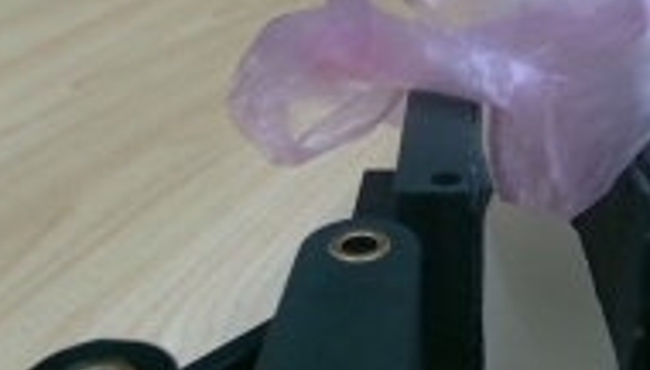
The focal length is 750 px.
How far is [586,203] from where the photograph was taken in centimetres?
8.9

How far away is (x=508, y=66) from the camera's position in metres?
0.099

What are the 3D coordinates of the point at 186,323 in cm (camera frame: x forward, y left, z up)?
(25.6, 4.3, -4.4)

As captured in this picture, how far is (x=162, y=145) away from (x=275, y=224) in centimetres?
6.6

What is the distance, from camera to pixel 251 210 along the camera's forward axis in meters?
0.288

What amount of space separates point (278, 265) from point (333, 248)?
196 millimetres

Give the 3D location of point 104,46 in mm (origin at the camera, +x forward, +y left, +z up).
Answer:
(370, 101, 66)

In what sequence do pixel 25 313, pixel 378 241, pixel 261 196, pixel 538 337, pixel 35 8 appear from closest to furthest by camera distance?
pixel 378 241
pixel 538 337
pixel 25 313
pixel 261 196
pixel 35 8

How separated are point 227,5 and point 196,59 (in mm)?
47

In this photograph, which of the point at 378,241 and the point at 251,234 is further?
the point at 251,234

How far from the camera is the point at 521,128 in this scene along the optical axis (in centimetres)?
9.5

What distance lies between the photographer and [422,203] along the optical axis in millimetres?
78

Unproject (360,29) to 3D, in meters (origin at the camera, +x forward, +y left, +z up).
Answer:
(0.110, -0.006, 0.023)

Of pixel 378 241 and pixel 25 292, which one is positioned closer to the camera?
pixel 378 241

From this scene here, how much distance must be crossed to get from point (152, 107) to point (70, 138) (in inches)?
1.33

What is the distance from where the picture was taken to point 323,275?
2.78 inches

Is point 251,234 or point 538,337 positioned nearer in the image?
point 538,337

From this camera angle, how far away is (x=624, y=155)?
8.5cm

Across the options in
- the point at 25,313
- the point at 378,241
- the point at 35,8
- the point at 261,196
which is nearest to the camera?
the point at 378,241

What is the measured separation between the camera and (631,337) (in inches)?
3.14

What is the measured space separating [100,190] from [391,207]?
0.234 meters

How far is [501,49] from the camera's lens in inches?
3.99

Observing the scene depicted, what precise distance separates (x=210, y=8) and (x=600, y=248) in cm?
32.8
